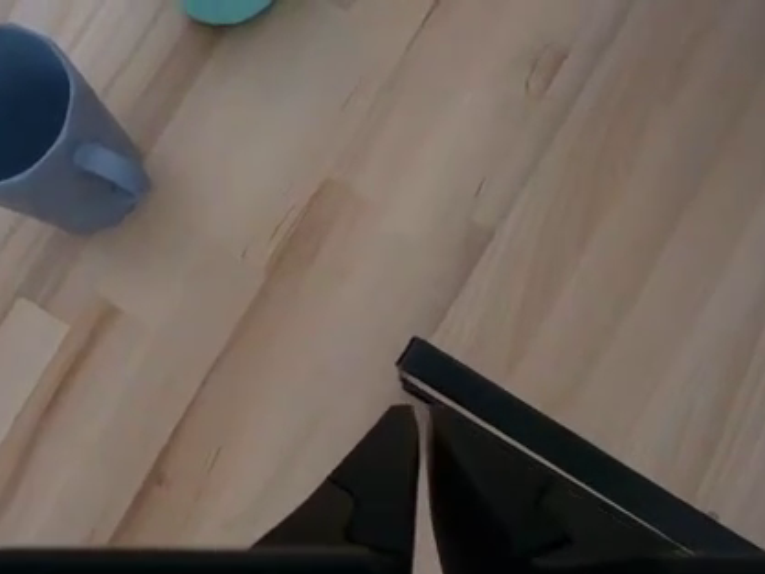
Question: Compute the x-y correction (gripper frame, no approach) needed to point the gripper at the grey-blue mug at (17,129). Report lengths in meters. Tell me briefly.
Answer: Go 0.220 meters left and 0.051 meters up.

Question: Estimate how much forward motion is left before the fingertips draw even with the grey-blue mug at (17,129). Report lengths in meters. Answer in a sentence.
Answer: The gripper's remaining advance to be level with the grey-blue mug at (17,129) is 0.275 meters.

